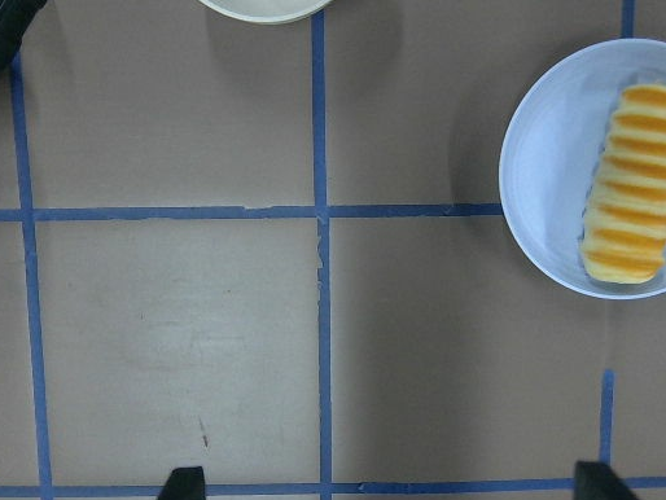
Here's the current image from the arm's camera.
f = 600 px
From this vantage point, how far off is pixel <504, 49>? About 47.9cm
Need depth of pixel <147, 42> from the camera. About 47.8cm
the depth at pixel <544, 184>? About 48.7cm
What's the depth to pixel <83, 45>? About 47.8cm
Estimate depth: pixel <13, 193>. About 49.1cm
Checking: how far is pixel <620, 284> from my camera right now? About 48.7cm
